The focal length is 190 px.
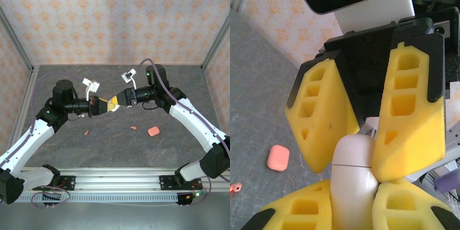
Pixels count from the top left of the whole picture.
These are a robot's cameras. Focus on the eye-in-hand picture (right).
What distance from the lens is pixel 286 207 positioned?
65 mm

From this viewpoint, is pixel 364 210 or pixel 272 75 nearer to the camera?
pixel 364 210

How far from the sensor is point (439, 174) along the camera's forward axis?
919 millimetres

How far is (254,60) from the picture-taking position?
23.73 inches

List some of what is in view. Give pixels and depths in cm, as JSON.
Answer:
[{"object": "closed salmon-pink case", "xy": [277, 158], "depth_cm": 42.2}, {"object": "closed white charging case", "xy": [351, 184], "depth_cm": 7.2}]

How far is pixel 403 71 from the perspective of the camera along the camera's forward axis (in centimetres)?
8.7

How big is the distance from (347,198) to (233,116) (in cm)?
44.9

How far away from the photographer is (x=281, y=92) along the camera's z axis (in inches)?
23.21

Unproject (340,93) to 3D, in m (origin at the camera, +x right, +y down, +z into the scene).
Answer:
(-0.003, -0.014, 0.119)

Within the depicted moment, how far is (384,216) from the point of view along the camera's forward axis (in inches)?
2.23

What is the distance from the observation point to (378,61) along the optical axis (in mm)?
129

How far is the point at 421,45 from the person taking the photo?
0.299ft

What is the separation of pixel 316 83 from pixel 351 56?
3.9 cm

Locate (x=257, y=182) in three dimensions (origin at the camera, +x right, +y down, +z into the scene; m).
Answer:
(-0.176, 0.137, 0.382)

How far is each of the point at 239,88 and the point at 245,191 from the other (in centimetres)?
26.8

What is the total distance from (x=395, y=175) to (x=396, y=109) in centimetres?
2.9

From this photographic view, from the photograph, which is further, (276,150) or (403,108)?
(276,150)

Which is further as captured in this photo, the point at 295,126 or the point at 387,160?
the point at 295,126
